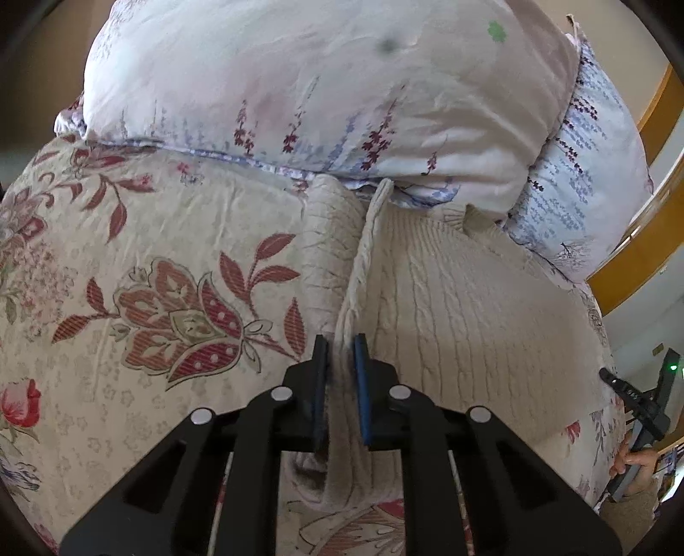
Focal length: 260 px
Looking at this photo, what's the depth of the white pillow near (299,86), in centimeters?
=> 14.1 cm
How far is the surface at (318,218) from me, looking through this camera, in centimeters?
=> 18.4 cm
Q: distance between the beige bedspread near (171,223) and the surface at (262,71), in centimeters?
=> 12.1 cm
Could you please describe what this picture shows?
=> A black two-fingered gripper is positioned over a beige cable-knit garment lying on a floral-patterned bed with pillows, while a hand holds another dark device at the right.
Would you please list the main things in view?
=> Knit garment, pillows, floral bedding, black gripper, hand, handheld device
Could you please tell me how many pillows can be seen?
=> There are two pillows in view.
